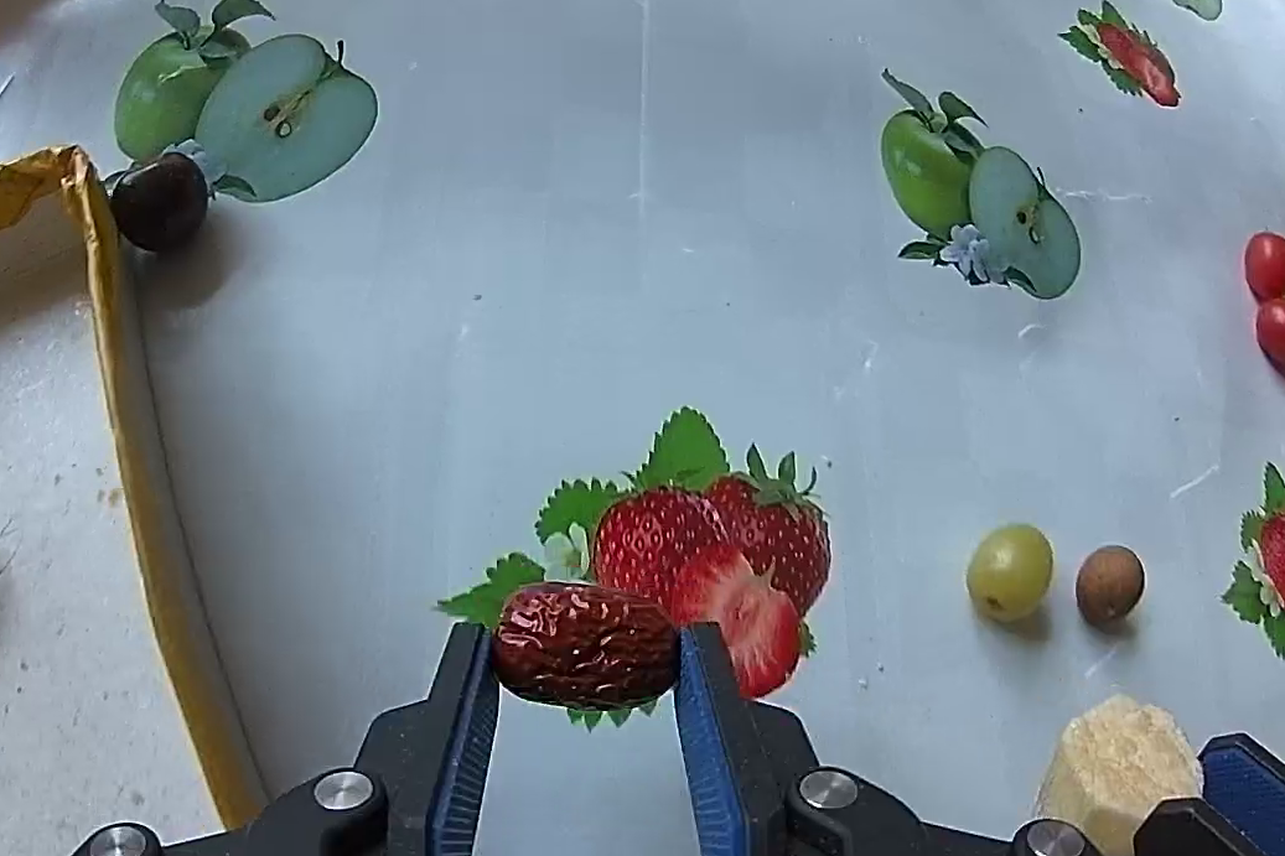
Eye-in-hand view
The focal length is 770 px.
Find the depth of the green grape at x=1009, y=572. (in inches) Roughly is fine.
The green grape at x=1009, y=572 sits about 7 in away.
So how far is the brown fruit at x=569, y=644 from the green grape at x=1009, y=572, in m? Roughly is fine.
approx 0.13 m
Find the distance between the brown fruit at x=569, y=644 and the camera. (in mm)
Roughly 109 mm from the viewpoint.
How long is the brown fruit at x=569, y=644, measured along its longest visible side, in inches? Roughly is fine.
I'd guess 1 in.
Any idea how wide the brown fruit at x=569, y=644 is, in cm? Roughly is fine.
Roughly 2 cm.
